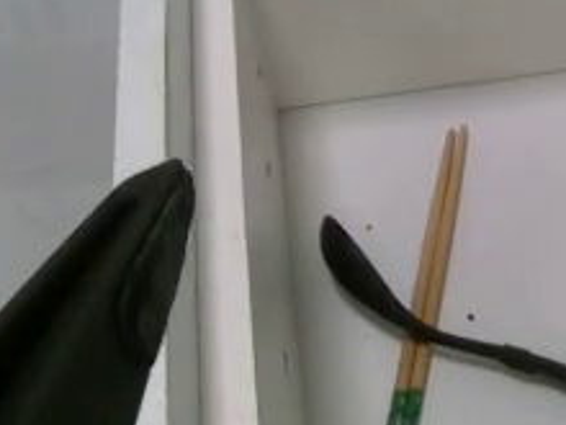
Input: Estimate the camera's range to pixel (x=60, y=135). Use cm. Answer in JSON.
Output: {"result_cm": 98.9}
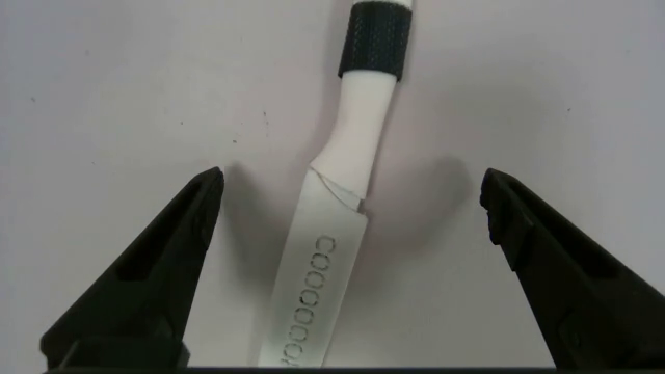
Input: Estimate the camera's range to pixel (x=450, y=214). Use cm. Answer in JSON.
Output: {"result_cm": 13.6}
